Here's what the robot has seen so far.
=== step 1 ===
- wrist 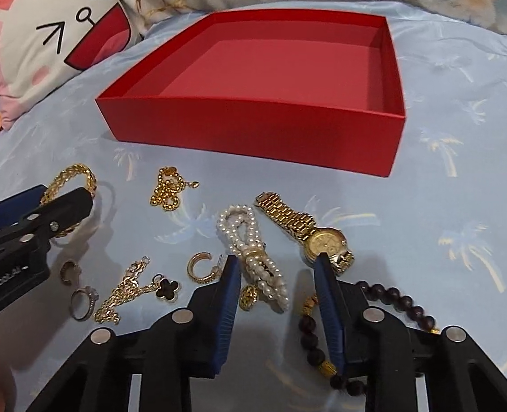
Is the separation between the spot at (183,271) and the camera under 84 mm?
nope

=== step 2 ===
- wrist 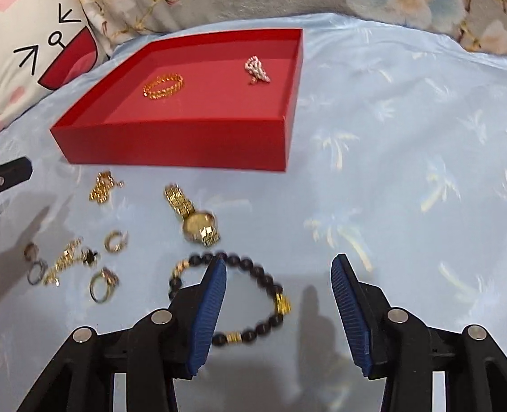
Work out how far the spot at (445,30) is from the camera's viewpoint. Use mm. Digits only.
325

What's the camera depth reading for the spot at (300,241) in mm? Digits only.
172

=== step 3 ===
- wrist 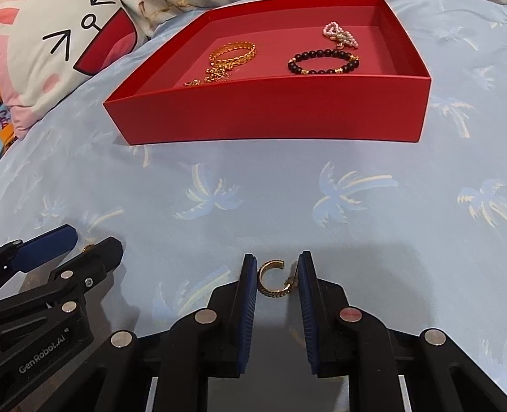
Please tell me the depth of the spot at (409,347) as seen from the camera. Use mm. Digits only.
63

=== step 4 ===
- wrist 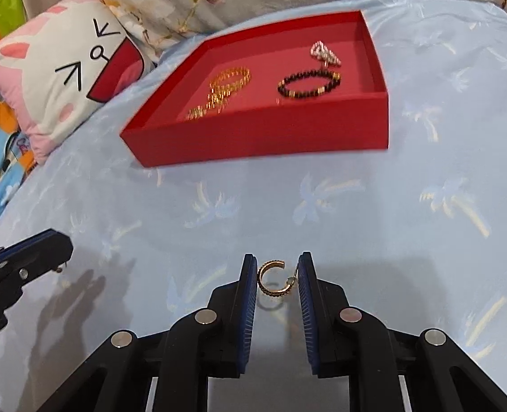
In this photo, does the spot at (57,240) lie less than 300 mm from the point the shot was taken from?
yep

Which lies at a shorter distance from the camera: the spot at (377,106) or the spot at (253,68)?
spot at (377,106)

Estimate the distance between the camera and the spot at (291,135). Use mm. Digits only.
201

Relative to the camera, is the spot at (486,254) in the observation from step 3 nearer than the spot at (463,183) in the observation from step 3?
yep

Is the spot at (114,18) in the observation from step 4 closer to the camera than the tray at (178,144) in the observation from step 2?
nope

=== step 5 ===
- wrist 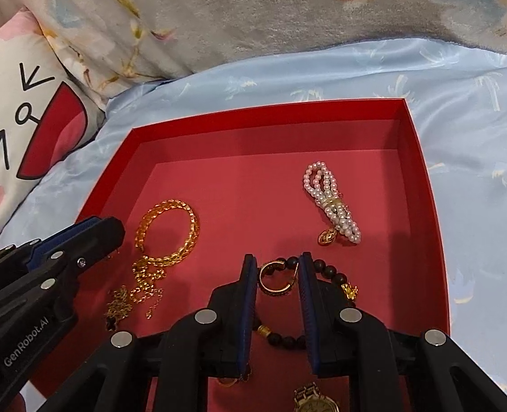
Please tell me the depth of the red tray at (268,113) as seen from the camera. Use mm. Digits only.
203

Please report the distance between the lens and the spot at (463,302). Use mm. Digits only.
120

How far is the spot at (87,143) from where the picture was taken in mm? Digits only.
472

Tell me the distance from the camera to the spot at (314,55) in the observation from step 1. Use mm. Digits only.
292

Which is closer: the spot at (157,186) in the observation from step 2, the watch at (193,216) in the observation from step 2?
watch at (193,216) in the observation from step 2

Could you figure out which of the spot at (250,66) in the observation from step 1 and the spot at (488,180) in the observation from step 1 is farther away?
spot at (250,66) in the observation from step 1

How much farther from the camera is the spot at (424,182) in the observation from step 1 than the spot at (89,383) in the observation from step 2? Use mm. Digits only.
109

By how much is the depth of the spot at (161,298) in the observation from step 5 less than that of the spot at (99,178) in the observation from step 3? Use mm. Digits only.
32

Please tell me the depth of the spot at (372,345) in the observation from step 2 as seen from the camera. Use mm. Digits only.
67

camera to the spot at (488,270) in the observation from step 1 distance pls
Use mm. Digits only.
114

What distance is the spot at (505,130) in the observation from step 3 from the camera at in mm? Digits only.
140

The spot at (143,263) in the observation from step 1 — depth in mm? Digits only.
153

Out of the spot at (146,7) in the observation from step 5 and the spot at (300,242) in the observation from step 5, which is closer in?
spot at (300,242) in the observation from step 5

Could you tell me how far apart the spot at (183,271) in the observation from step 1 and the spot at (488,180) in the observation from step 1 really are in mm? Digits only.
219

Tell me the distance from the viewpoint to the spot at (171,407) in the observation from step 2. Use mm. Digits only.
50

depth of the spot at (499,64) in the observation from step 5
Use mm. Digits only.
176

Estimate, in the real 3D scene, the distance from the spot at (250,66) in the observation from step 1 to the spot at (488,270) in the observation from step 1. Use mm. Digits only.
303

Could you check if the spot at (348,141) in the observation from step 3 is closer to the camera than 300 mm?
yep

